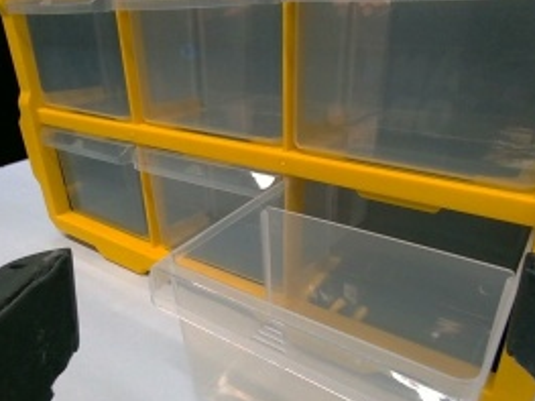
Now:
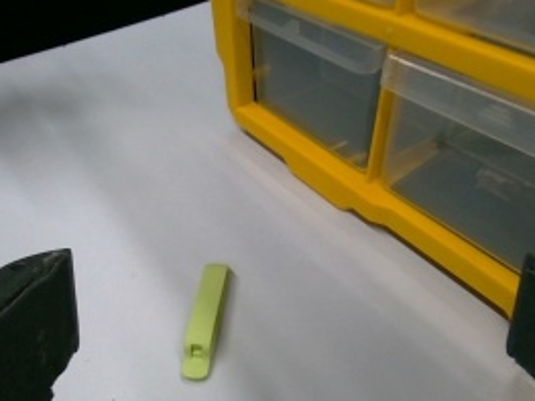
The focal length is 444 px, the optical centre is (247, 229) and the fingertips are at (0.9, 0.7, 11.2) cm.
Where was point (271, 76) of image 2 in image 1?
[83, 190]
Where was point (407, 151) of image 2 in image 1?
[182, 222]
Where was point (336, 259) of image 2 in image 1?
[134, 306]
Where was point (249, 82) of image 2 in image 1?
[63, 196]
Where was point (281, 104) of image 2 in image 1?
[94, 210]
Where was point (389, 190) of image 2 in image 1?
[169, 249]
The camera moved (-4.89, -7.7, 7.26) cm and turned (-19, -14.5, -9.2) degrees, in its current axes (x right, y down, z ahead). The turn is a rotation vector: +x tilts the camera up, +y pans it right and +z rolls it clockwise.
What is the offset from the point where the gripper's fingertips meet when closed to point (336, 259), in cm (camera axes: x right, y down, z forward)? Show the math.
In image 1: (134, 306)
Lens distortion: small
Without the rotation = (134, 306) rotated by (19, 14.5, 9.2) degrees = (250, 148)
Parallax in y = 148 - 259 = -111 px
Pixels from centre = 148 - 229 = -81 px
Depth = (focal length * move down - pixels from centre * move ahead) / parallax = (444 * (-7.7) - (-81) * 7.26) / (-111) = (-3418.8 - (-588.06)) / (-111) = -2830.74 / (-111) = 25.5 cm
Right of the camera = (x - centre x) * depth / focal length = (336 - 247) * 25.5 / 444 = 5.1 cm
Down from the camera = (y - centre y) * depth / focal length = (259 - 229) * 25.5 / 444 = 1.7 cm
Offset = (right, down, depth) - fingertips = (5.1, 1.7, 25.5) - (0.9, 0.7, 11.2) = (4.2, 1.0, 14.3) cm
Between the fingers? no
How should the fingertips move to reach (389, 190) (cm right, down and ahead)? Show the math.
In image 1: (169, 249)
Lens distortion: small
Without the rotation = (169, 249) rotated by (19, 14.5, 9.2) degrees = (292, 95)
Parallax in x = 292 - 389 = -97 px
Pixels from centre = 292 - 247 = 45 px
Depth = (focal length * move right - pixels from centre * move ahead) / parallax = (444 * (-4.89) - 45 * 7.26) / (-97) = (-2171.16 - 326.7) / (-97) = -2497.86 / (-97) = 25.8 cm
Right of the camera = (x - centre x) * depth / focal length = (389 - 247) * 25.8 / 444 = 8.3 cm
Down from the camera = (y - centre y) * depth / focal length = (190 - 229) * 25.8 / 444 = -2.3 cm
Offset = (right, down, depth) - fingertips = (8.3, -2.3, 25.8) - (0.9, 0.7, 11.2) = (7.4, -3.0, 14.6) cm
Between the fingers? no
